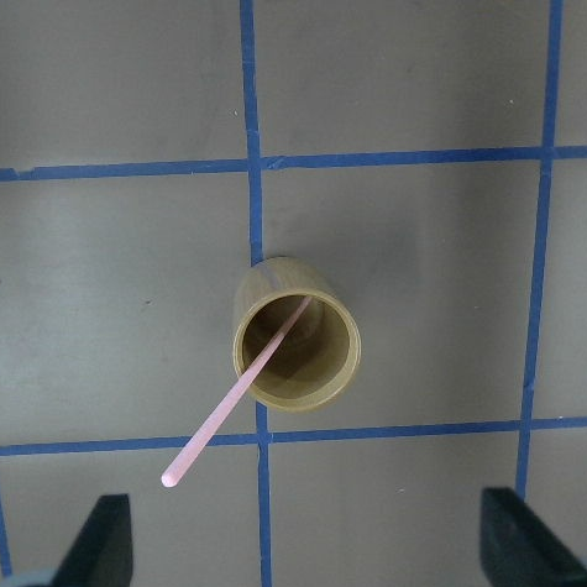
**How far would my fingertips travel in a straight line to get to the tan cup at (297, 352)? Answer in a sentence.**
The distance from the fingertips to the tan cup at (297, 352) is 30.1 centimetres.

